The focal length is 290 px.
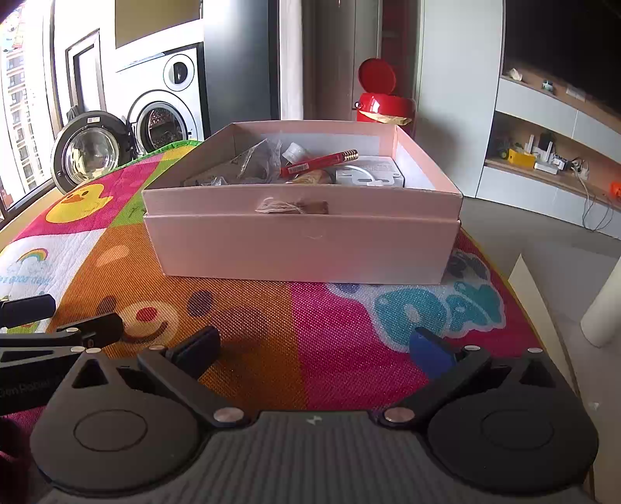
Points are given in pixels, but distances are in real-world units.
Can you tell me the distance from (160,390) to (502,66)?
5.942 feet

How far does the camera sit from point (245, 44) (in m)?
0.918

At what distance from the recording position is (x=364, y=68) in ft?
3.566

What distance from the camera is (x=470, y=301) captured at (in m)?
0.176

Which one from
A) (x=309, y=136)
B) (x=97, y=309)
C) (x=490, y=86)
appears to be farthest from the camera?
(x=490, y=86)

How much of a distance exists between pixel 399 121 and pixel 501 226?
0.818 m

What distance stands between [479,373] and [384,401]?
65 millimetres

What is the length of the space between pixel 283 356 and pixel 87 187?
43.7 cm

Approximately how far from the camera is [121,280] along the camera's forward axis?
0.191 m

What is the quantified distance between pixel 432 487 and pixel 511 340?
6.21 inches

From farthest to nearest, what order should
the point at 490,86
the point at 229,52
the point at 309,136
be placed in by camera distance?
the point at 490,86
the point at 229,52
the point at 309,136

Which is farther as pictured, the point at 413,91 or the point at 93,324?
the point at 413,91

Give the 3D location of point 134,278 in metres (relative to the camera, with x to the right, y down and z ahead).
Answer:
(-0.140, 0.013, 0.193)

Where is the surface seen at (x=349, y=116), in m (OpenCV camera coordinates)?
(0.167, -0.694, 1.260)

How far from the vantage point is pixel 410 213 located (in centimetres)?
15.5

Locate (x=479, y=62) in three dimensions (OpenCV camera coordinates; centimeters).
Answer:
(85.6, -103.1, 105.1)

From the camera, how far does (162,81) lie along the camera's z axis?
1050 millimetres

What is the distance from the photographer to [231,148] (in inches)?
12.08

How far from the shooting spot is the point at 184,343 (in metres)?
0.098

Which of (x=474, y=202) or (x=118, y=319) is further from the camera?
(x=474, y=202)

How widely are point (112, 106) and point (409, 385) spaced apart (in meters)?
1.916

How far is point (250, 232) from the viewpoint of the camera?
6.59 inches
